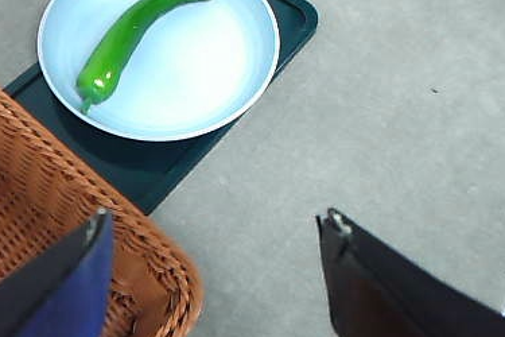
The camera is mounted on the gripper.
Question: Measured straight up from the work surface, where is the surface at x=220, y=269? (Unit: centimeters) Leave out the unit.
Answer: 0.0

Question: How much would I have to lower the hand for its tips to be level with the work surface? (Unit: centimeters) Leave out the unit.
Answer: 31.0

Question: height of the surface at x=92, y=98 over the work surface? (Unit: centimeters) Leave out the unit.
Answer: 1.7

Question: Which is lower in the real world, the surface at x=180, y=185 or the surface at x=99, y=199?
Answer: surface at x=180, y=185

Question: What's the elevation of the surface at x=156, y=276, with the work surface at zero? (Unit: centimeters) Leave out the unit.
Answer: 4.9

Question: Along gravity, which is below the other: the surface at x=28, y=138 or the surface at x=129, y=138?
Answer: surface at x=129, y=138

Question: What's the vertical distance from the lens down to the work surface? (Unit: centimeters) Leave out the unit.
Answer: 43.0

